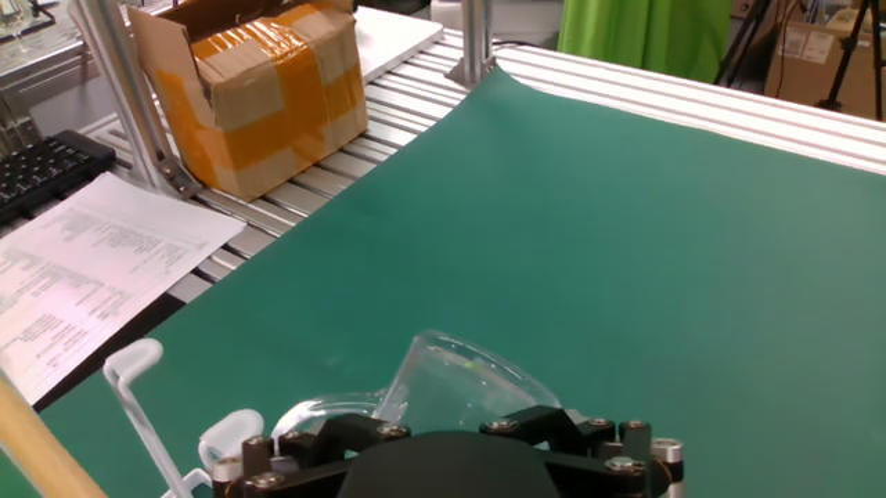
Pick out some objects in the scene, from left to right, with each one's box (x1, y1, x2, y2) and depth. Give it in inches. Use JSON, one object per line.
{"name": "black keyboard", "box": [0, 130, 115, 223], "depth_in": 28.1}
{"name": "white printed paper", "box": [0, 173, 244, 404], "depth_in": 23.8}
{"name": "wooden stick", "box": [0, 375, 107, 498], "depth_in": 9.6}
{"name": "green cloth", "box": [43, 71, 886, 498], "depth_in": 21.5}
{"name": "cardboard box", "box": [129, 0, 368, 201], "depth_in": 24.7}
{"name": "green cloth", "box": [558, 0, 732, 82], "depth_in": 80.0}
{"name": "cardboard box", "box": [764, 22, 875, 119], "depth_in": 93.1}
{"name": "white printed paper", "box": [778, 28, 807, 58], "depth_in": 94.0}
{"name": "white printed paper", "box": [802, 32, 835, 64], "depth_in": 91.3}

